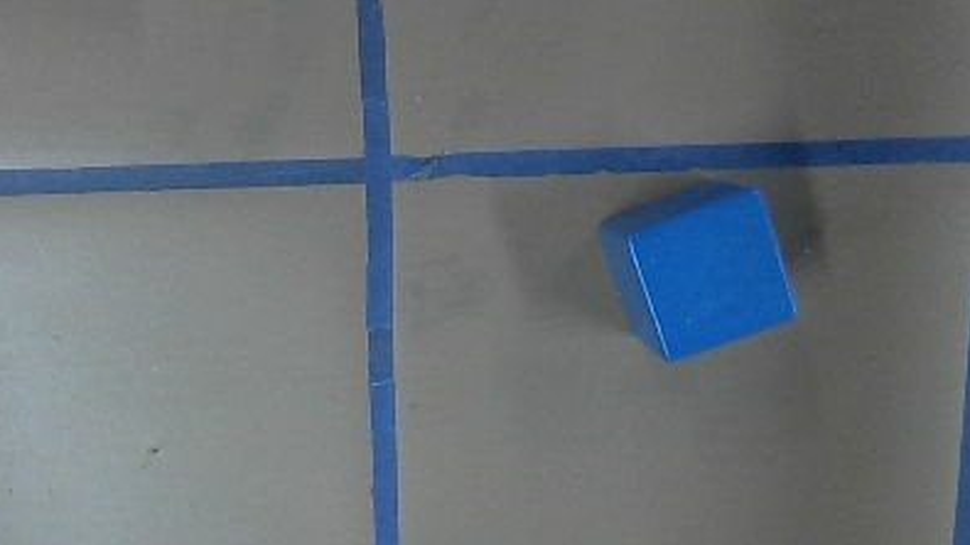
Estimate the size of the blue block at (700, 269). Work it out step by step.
Actual size ≈ 5.4 cm
Edges: (625, 296), (776, 243)
Size in the image = √((776 − 625)² + (296 − 243)²) = 160 px
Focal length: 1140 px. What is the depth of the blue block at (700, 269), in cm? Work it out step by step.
Depth = focal length × actual size ÷ size in the image = 1140 × 5.4 ÷ 160 = 38.5 cm
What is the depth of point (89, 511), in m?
0.471
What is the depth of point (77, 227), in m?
0.447
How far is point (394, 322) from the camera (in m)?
0.454
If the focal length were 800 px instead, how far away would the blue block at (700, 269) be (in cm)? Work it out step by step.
Depth = focal length × actual size ÷ size in the image = 800 × 5.4 ÷ 160 = 27.0 cm
